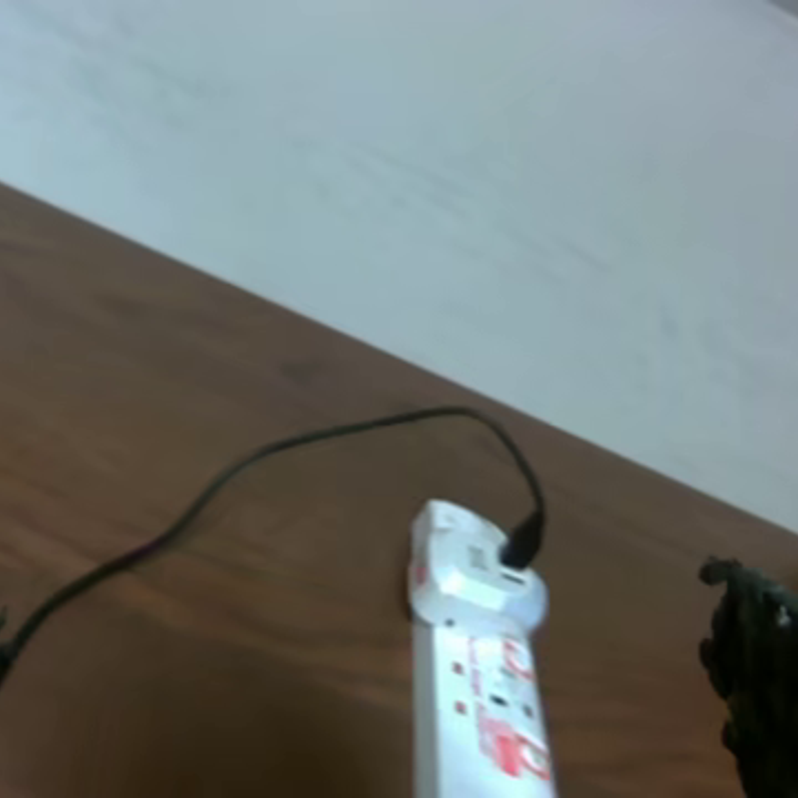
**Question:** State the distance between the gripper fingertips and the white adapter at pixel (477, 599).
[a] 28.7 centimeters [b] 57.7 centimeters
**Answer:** a

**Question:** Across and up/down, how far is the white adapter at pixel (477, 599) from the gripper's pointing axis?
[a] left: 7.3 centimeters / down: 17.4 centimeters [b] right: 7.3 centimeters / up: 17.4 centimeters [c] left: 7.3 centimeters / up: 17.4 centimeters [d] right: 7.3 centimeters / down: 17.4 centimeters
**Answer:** d

